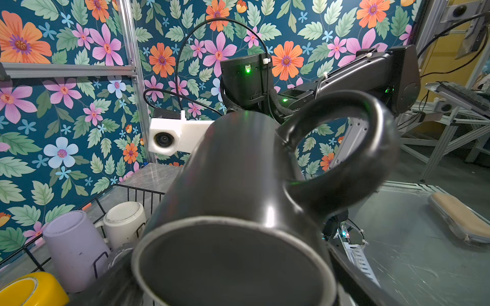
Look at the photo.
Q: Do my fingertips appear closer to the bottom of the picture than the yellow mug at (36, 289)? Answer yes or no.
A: no
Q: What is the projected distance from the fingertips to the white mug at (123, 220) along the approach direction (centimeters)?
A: 22.3 cm
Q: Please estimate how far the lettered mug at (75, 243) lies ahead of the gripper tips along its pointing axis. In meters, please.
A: 0.151 m
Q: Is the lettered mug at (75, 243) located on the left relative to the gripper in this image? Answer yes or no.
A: yes
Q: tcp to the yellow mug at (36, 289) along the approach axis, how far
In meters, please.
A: 0.081 m
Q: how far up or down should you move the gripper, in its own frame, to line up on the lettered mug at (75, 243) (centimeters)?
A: 18.5 cm down
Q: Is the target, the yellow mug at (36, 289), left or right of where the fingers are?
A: left
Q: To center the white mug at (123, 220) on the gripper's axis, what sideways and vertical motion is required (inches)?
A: 9.7 in left / 8.1 in down
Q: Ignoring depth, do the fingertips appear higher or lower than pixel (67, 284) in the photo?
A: higher
